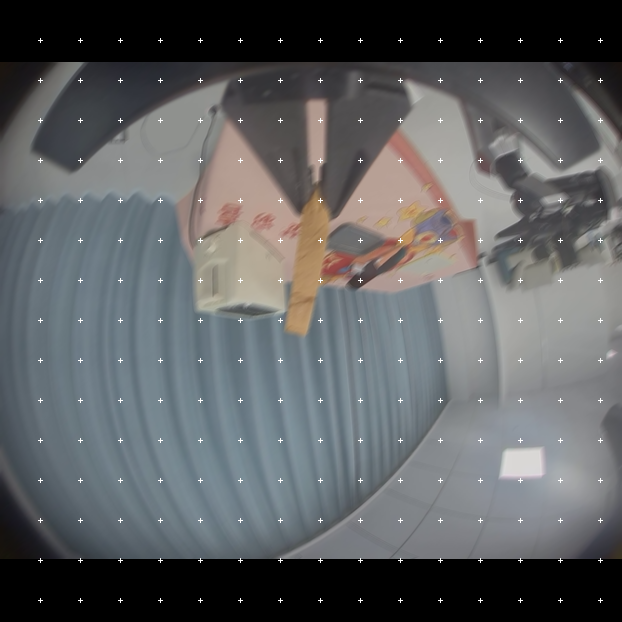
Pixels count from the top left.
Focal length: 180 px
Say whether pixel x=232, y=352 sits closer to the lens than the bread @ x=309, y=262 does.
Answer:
No
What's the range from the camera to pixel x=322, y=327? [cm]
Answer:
That's 138 cm.
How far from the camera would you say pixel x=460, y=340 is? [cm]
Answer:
Somewhere near 302 cm.
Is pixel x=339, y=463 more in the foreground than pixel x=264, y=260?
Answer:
No
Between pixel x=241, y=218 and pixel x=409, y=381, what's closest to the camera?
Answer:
Pixel x=241, y=218, it seems.
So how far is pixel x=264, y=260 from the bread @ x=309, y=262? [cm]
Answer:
About 34 cm.
